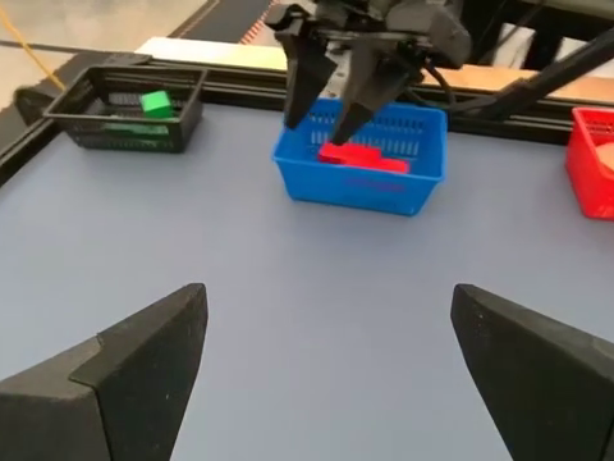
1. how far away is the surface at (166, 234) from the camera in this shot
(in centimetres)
38.3 centimetres.
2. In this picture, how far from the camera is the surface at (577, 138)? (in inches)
16.3 inches.
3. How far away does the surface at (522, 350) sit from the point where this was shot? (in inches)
3.1 inches.
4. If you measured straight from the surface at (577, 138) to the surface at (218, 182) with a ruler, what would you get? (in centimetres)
36.3 centimetres.
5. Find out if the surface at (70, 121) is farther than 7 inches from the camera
Yes.
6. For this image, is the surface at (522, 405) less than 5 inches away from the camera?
Yes.
